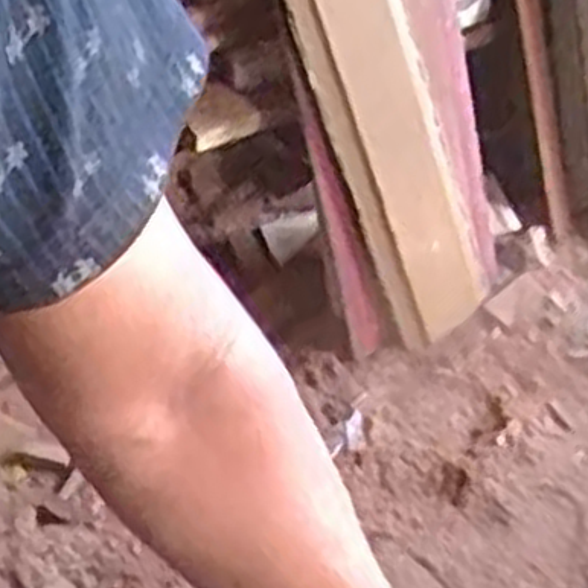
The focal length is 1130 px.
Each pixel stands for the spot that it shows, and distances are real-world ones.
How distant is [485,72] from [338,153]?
40.2 cm

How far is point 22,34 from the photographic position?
287mm

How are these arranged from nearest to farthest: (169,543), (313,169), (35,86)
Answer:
(35,86), (169,543), (313,169)

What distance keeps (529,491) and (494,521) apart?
0.088 m

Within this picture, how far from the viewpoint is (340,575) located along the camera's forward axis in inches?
19.84

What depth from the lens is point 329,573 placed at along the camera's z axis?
19.65 inches

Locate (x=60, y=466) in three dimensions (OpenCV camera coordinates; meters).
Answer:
(-0.348, 0.257, 1.671)

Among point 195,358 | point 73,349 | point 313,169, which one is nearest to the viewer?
point 73,349

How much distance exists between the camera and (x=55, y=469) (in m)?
1.673

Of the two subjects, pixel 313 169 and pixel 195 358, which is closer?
pixel 195 358

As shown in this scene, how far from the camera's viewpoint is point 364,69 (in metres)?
1.644

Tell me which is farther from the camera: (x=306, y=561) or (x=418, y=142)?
(x=418, y=142)

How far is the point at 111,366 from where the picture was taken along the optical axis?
39.7 centimetres

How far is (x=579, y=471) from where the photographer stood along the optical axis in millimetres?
1714

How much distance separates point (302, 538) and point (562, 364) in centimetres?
145.8

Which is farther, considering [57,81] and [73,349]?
[73,349]

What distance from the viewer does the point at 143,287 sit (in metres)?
0.378

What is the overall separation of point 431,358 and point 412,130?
39.7 centimetres

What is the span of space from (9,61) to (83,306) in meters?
0.103

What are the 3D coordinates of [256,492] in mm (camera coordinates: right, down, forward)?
(-16, 84, 476)

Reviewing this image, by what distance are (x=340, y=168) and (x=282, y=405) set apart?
1.256 m

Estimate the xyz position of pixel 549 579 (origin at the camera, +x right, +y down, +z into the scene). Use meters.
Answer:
(0.356, 0.398, 1.576)

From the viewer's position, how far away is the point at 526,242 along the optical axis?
200.3cm
